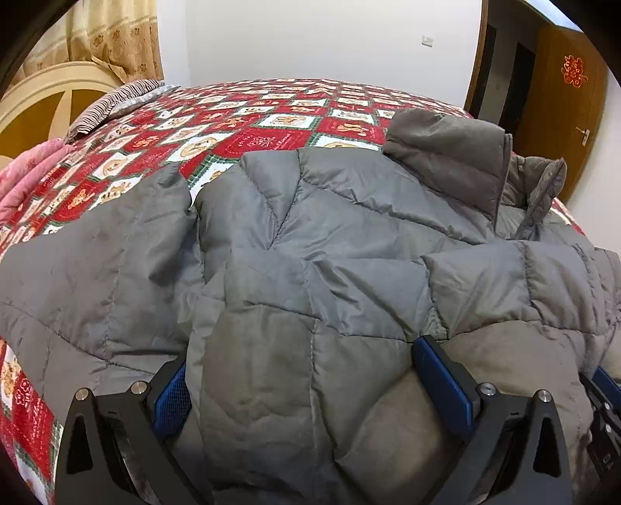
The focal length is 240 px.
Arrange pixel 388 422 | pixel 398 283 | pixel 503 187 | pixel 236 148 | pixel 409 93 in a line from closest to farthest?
pixel 388 422
pixel 398 283
pixel 503 187
pixel 236 148
pixel 409 93

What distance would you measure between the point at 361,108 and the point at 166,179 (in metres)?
0.453

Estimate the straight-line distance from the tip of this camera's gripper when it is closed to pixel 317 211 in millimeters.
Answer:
67

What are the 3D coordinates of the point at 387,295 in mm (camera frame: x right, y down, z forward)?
(32, 12, 100)

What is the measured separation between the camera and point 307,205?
13.3 centimetres

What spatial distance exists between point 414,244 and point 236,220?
0.323 feet

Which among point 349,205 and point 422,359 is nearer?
point 422,359

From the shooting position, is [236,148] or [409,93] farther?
[409,93]

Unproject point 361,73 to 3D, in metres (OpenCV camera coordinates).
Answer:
(0.375, -1.482, 1.356)

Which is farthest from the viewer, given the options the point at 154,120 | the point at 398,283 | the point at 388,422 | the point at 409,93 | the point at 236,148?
the point at 409,93

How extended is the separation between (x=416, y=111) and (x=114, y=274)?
0.248 metres

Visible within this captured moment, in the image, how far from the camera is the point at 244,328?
81 millimetres

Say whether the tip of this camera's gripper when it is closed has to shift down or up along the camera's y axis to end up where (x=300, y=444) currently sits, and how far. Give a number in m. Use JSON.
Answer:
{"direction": "down", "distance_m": 0.020}

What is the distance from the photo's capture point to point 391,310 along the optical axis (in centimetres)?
9.6

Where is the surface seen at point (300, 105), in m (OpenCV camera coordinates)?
(-0.024, -0.326, 0.400)

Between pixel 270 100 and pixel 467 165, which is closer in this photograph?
pixel 467 165

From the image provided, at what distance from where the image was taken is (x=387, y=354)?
0.281ft

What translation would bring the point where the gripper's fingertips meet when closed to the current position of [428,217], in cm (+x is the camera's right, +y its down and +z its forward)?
(7.7, -6.8, 1.3)

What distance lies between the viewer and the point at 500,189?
13.2cm

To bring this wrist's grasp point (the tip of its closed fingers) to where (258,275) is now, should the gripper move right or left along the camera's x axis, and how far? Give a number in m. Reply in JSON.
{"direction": "left", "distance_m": 0.022}

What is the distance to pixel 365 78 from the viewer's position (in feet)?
4.538

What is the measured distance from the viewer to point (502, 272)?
0.107m

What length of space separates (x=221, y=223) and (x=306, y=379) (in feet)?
0.302

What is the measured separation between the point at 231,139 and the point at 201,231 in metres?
0.188

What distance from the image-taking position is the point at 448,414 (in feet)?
0.200

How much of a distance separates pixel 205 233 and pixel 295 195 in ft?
0.185

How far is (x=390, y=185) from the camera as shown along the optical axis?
0.523 ft
